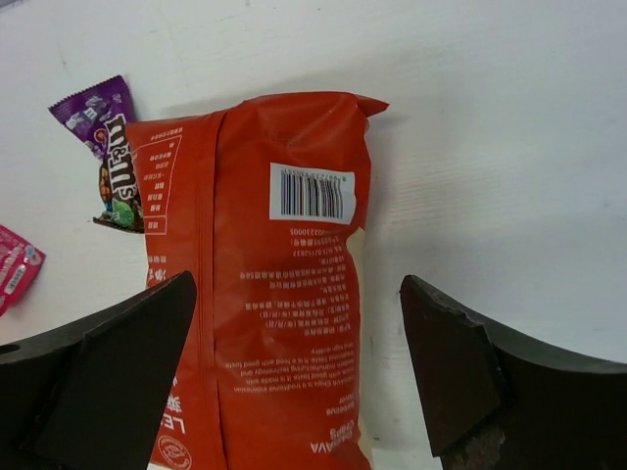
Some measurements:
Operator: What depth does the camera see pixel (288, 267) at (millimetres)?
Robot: about 200 millimetres
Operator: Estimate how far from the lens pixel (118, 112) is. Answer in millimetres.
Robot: about 314 millimetres
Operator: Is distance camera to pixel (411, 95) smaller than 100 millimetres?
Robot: no
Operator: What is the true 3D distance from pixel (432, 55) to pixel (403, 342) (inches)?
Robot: about 7.6 inches
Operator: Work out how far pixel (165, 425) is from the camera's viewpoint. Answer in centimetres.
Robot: about 22.8 centimetres
